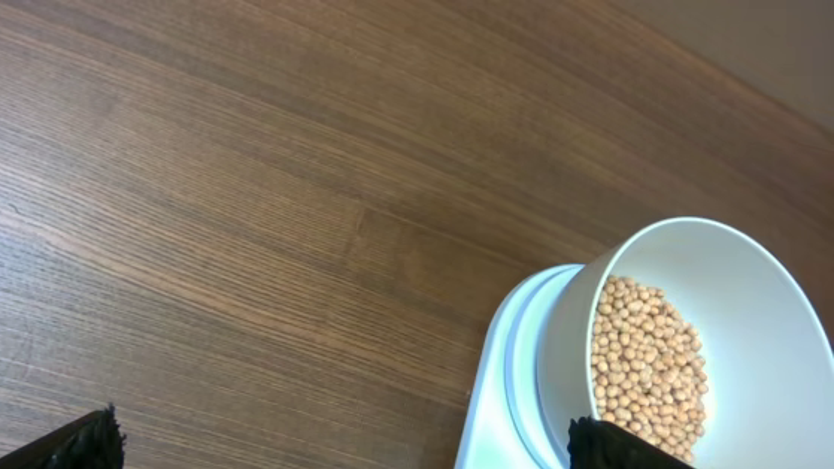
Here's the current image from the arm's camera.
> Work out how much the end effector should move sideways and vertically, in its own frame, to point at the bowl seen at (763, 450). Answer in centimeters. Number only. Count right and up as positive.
(23.2, -14.1)
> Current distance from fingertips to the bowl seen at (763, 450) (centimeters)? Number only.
30.1
